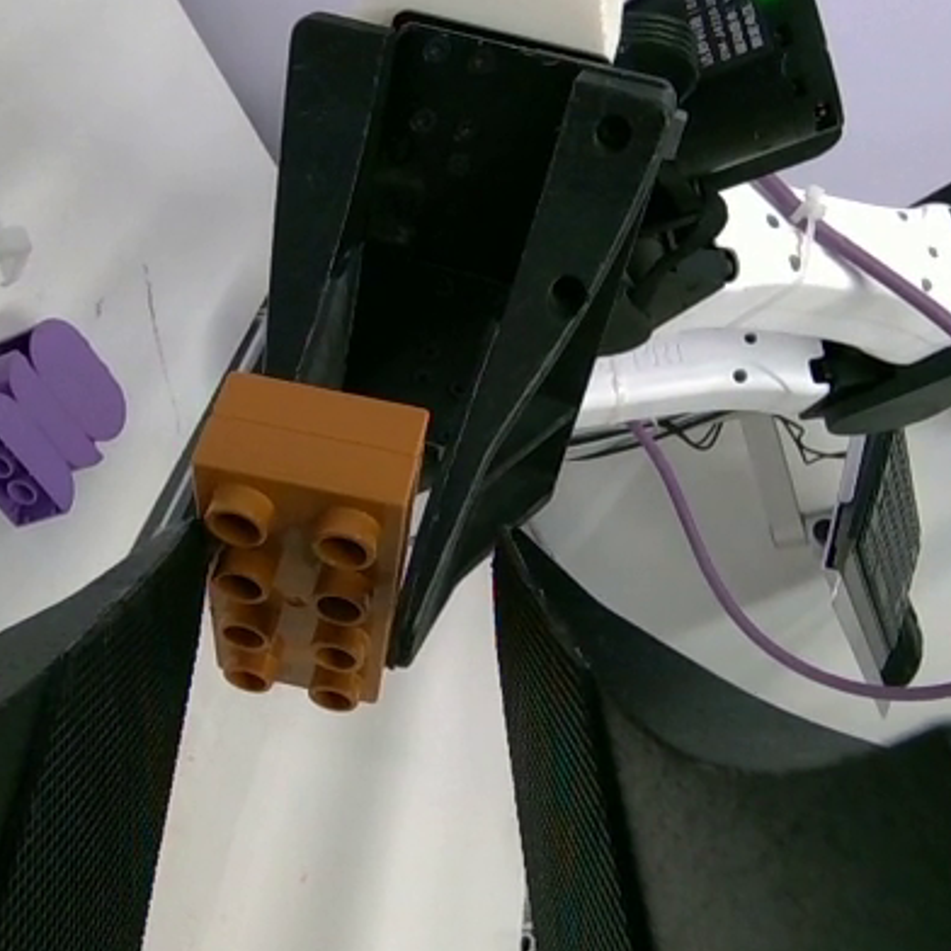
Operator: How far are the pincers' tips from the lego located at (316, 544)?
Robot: The lego located at (316, 544) is 0.5 inches away.
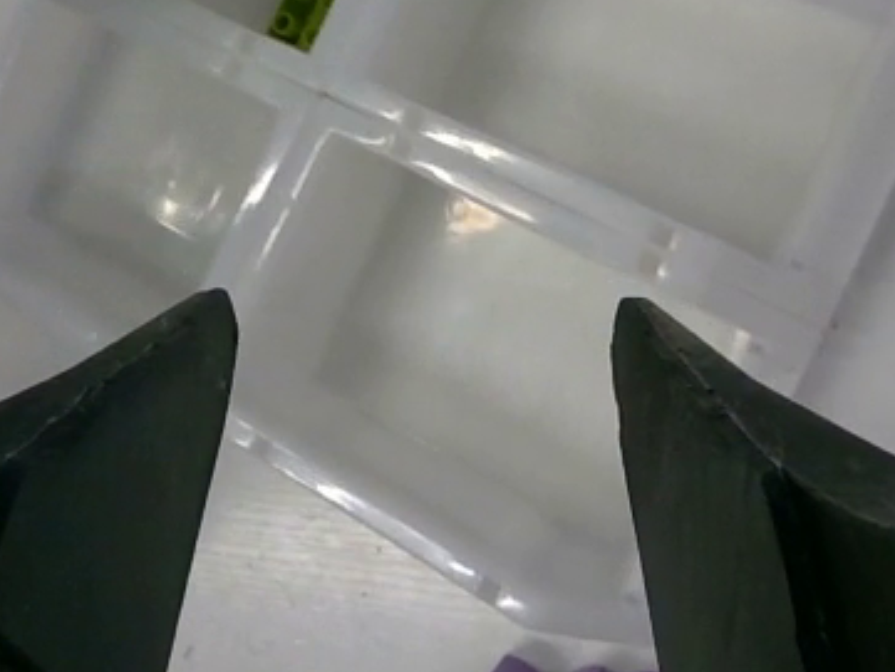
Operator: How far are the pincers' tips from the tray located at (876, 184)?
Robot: The tray located at (876, 184) is 8.7 inches away.
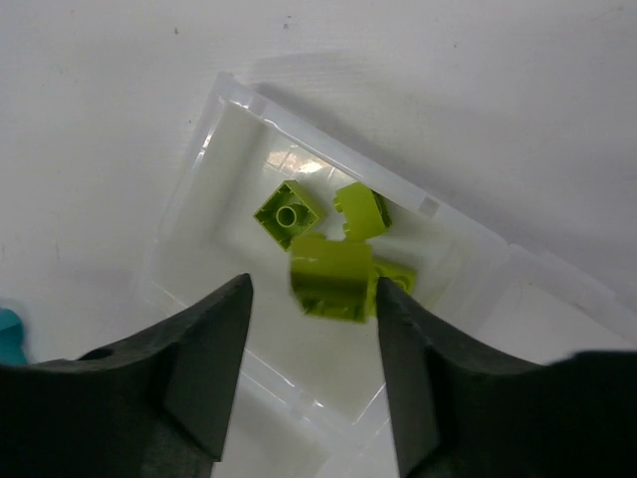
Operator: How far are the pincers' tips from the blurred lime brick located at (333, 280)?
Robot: The blurred lime brick located at (333, 280) is 0.9 inches away.
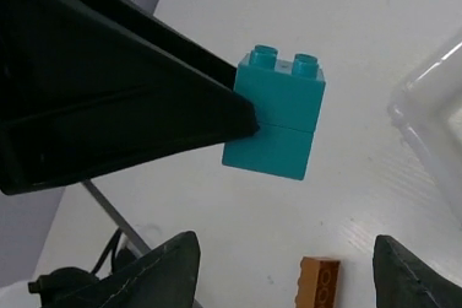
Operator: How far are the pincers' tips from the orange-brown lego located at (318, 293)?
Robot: The orange-brown lego located at (318, 293) is 11.1 inches away.
